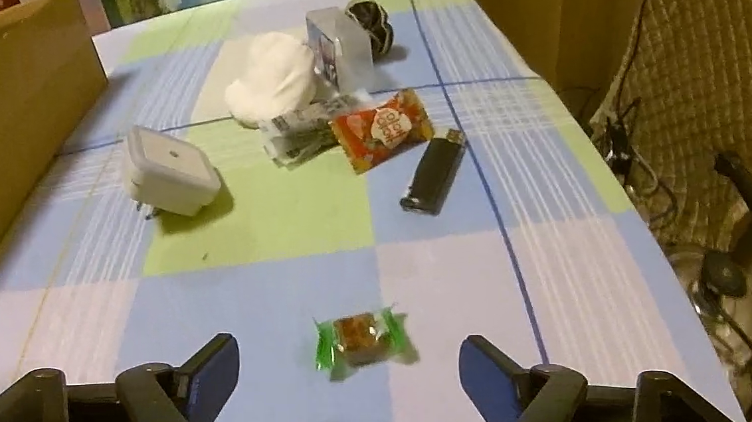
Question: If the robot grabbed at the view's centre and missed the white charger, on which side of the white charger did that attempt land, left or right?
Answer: right

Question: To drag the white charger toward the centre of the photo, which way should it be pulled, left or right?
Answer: right

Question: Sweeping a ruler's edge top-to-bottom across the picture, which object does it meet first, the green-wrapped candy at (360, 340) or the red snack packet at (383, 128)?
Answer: the red snack packet

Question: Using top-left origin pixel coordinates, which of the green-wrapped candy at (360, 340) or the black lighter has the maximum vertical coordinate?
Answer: the green-wrapped candy

